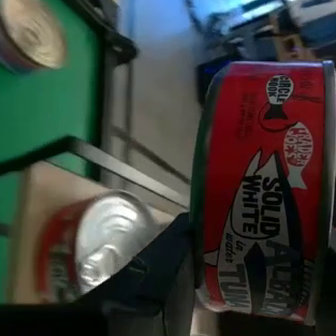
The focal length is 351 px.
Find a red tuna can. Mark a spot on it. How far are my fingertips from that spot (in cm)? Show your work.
Where the fingertips would meet: at (254, 231), depth ~ 10.9 cm
Red tuna can: at (260, 185), depth ~ 8.1 cm
Ahead = object depth - fingertip depth = 8.1 - 10.9 = -2.8 cm
Right of the fingertips ~ -0.1 cm
Down from the fingertips ~ -1.5 cm
Straight-line distance = sqrt(ahead**2 + right**2 + down**2) = sqrt((-2.8)**2 + (-0.1)**2 + (-1.5)**2) = 3.2 cm
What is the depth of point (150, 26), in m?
2.72
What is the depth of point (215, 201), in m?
0.08
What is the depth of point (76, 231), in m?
0.19
